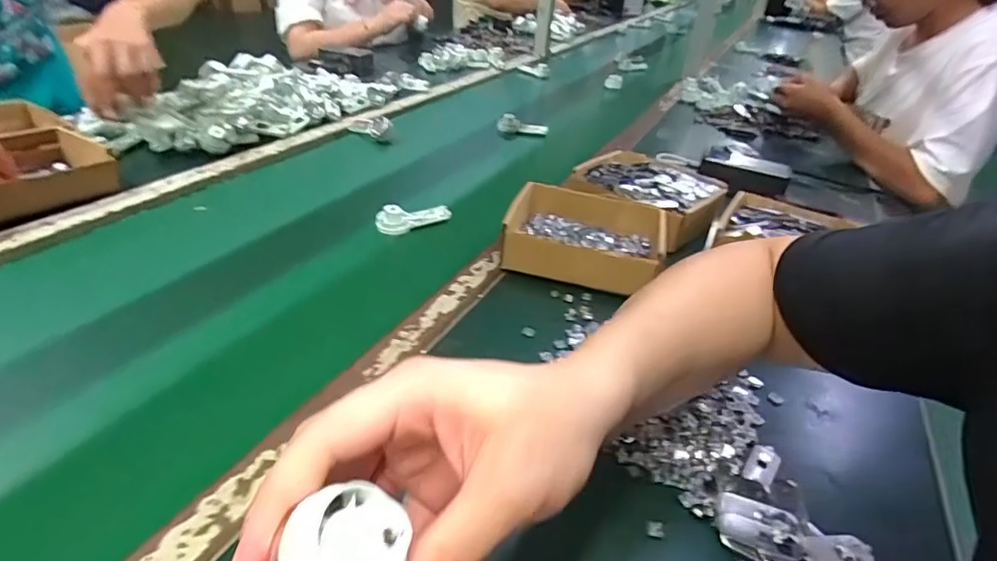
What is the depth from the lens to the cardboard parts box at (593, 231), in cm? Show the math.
Edges: (502, 222), (666, 257)
Physical size across the view ≈ 19.1 cm
Size in pixels = √((666 - 502)² + (257 - 222)²) = 168 px
Focal length ≈ 520 px
Depth = focal length · physical size / size in pixels = 520 · 19.1 / 168 = 59.1 cm
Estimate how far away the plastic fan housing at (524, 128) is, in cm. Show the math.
Edges: (497, 121), (548, 130)
Physical size across the view ≈ 9.8 cm
Size in pixels = √((548 - 497)² + (130 - 121)²) = 52 px
Depth = focal length · physical size / size in pixels = 520 · 9.8 / 52 = 98.0 cm
